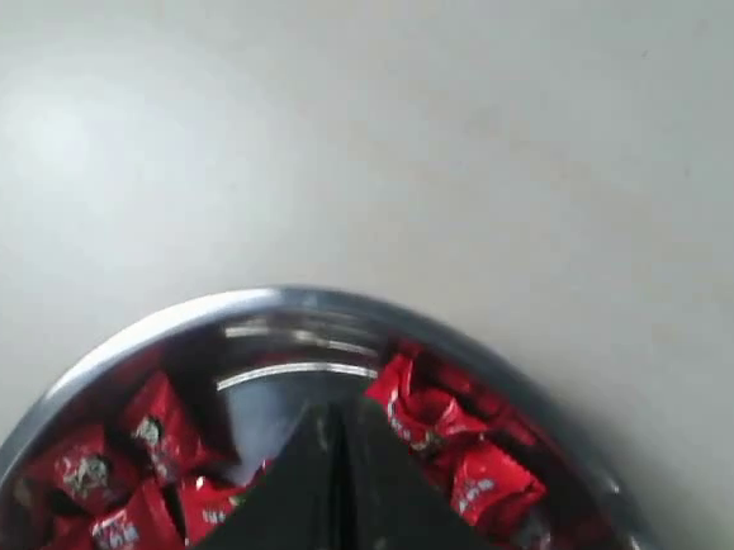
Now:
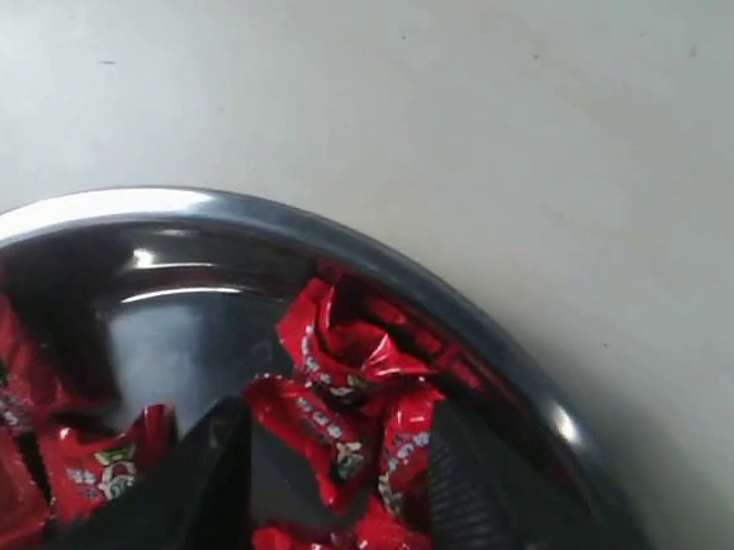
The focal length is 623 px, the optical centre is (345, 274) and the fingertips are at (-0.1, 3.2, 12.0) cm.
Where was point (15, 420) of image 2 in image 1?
[166, 471]
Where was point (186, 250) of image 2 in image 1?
[296, 335]
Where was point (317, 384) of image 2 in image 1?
[400, 441]
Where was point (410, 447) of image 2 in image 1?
[476, 491]
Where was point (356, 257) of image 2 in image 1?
[428, 337]
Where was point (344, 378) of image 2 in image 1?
[422, 435]
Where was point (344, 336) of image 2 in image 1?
[421, 401]
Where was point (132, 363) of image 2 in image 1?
[249, 427]
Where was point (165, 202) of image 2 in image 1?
[280, 299]
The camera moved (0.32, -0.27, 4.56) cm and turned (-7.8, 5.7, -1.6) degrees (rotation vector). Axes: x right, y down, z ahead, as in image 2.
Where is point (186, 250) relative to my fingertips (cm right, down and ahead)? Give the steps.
Match in image 1: (296, 335)
Lens distortion: small
Without the rotation = (296, 335) rotated by (7.8, -5.7, 1.6) degrees = (233, 248)
Disparity in x = 233 - 186 = 47 px
Pixels from centre = 233 - 345 = -112 px
Depth = (focal length * move right - pixels from centre * move ahead) / disparity = (623 * 0.32 - (-112) * 4.56) / 47 = (199.36 - (-510.72)) / 47 = 710.08 / 47 = 15.1 cm
Right of the camera = (x - centre x) * depth / focal length = (186 - 345) * 15.1 / 623 = -3.9 cm
Down from the camera = (y - centre y) * depth / focal length = (250 - 274) * 15.1 / 623 = -0.6 cm
From the fingertips = (right, down, depth) - fingertips = (-3.9, -0.6, 15.1) - (-0.1, 3.2, 12.0) = (-3.8, -3.8, 3.1) cm
Between the fingers? no
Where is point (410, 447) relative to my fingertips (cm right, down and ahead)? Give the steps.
Match in image 1: (476, 491)
Lens distortion: small
Without the rotation = (476, 491) rotated by (7.8, -5.7, 1.6) degrees = (404, 400)
Disparity in y = 400 - 447 = -47 px
Pixels from centre = 400 - 274 = 126 px
Depth = (focal length * move down - pixels from centre * move ahead) / disparity = (623 * (-0.27) - 126 * 4.56) / (-47) = (-168.21 - 574.56) / (-47) = -742.77 / (-47) = 15.8 cm
Right of the camera = (x - centre x) * depth / focal length = (410 - 345) * 15.8 / 623 = 1.6 cm
Down from the camera = (y - centre y) * depth / focal length = (447 - 274) * 15.8 / 623 = 4.4 cm
From the fingertips = (right, down, depth) - fingertips = (1.6, 4.4, 15.8) - (-0.1, 3.2, 12.0) = (1.7, 1.2, 3.8) cm
Between the fingers? no
